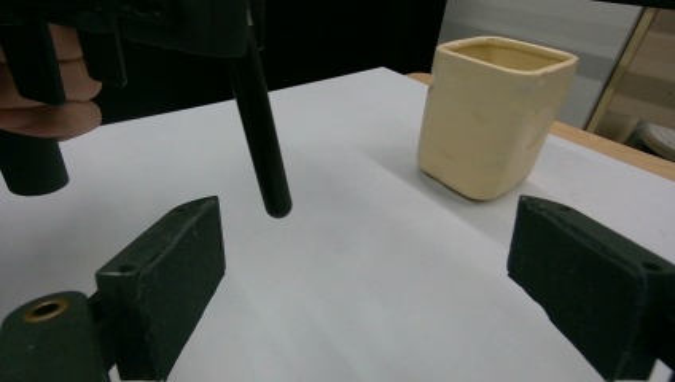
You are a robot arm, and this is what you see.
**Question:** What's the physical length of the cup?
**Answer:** approximately 0.136 m

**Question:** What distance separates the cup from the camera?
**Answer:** approximately 0.224 m

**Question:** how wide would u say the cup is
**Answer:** approximately 0.096 m

